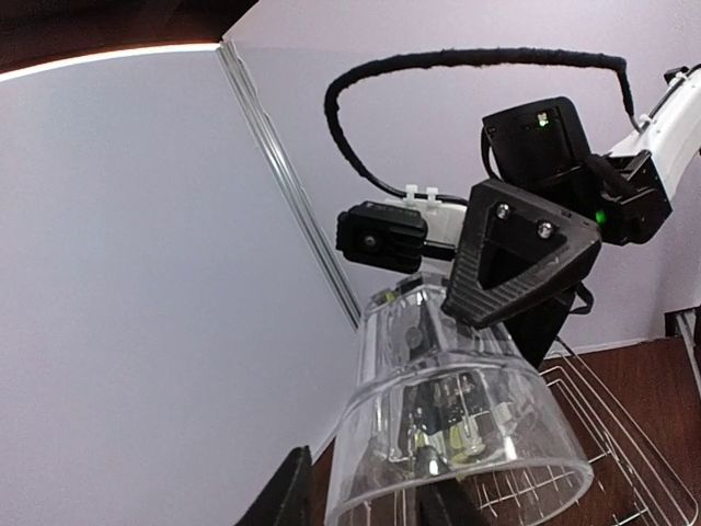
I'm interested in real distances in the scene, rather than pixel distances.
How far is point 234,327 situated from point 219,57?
2.186ft

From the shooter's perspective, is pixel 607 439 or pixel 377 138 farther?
pixel 377 138

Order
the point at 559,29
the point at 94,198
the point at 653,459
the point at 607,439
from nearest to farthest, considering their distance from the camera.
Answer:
1. the point at 653,459
2. the point at 607,439
3. the point at 559,29
4. the point at 94,198

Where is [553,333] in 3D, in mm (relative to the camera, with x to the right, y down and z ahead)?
(101, 31, 173)

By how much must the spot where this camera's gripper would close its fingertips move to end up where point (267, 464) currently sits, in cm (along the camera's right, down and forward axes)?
(-18.2, 32.0, 55.2)

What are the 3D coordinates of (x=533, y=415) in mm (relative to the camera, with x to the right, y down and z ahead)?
(45, 37, 84)

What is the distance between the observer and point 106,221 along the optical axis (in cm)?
52.1

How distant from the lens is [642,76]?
1.350ft

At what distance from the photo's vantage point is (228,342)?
659 millimetres

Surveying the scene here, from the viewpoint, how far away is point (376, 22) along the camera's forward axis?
0.59 metres

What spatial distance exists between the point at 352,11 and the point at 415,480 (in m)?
0.77

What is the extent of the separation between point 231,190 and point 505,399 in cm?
75.6

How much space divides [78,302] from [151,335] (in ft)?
0.45

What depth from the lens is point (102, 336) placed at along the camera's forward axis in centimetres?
47.9

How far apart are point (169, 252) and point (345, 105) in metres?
0.45

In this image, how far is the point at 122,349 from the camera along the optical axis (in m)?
0.50

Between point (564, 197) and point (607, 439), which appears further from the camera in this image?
point (607, 439)

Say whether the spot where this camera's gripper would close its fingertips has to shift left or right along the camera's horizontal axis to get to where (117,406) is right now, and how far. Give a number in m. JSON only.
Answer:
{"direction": "left", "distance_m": 0.383}

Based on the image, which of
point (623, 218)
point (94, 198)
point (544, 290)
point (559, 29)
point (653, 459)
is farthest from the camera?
point (94, 198)

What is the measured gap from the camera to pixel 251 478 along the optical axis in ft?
2.00

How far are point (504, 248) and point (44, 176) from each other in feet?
2.18

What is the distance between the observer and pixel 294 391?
74.6 centimetres

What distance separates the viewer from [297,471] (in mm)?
76

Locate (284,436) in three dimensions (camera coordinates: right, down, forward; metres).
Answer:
(-0.155, 0.332, 0.693)

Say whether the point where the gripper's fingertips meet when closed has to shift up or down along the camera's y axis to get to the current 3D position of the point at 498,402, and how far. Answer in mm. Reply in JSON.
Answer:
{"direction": "up", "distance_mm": 20}

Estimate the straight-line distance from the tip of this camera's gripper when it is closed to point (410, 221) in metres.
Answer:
0.14
